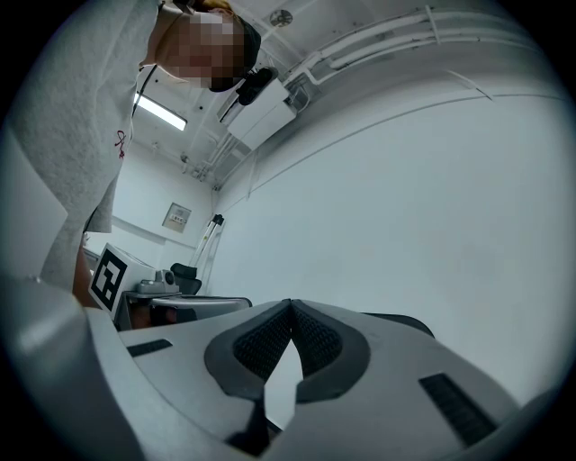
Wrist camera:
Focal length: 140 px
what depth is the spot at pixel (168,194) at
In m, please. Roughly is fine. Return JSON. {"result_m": 2.18}
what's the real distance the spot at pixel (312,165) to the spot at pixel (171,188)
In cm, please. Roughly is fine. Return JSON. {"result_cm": 292}
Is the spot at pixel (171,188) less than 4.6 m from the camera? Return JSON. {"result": true}
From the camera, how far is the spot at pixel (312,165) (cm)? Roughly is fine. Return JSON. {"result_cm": 103}
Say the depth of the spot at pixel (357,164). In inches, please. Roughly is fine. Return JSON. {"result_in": 29}
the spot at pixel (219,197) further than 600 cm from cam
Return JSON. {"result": false}
